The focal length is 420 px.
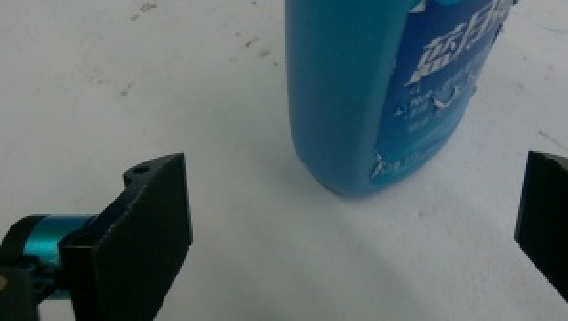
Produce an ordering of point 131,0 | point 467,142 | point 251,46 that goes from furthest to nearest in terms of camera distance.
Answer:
point 131,0, point 251,46, point 467,142

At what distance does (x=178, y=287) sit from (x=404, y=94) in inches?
4.10

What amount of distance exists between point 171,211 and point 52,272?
0.028 metres

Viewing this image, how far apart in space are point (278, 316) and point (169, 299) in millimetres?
39

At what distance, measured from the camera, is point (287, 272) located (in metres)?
0.154

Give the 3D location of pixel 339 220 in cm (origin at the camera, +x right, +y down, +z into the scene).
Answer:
(2.2, 2.4, 16.3)

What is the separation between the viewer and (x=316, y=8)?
97 mm

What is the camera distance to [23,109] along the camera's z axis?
0.659 ft

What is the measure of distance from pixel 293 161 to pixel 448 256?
7.2cm

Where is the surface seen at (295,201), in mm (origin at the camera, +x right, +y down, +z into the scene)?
(5, 16, 168)

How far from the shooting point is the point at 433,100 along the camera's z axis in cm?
12.5

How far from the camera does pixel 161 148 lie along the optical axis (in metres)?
0.185

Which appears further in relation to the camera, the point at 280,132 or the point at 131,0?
the point at 131,0

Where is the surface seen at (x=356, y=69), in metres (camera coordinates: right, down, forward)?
(0.018, -0.023, 0.103)

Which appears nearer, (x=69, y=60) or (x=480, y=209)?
(x=480, y=209)

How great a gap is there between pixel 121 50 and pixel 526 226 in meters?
0.200

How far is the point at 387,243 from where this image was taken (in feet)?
0.514

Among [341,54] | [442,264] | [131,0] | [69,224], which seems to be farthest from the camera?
[131,0]

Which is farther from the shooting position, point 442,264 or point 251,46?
point 251,46

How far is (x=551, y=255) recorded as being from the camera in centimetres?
8.8

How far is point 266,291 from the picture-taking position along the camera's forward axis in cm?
15.1

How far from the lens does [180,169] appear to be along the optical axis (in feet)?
0.345

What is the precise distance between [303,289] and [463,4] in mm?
106
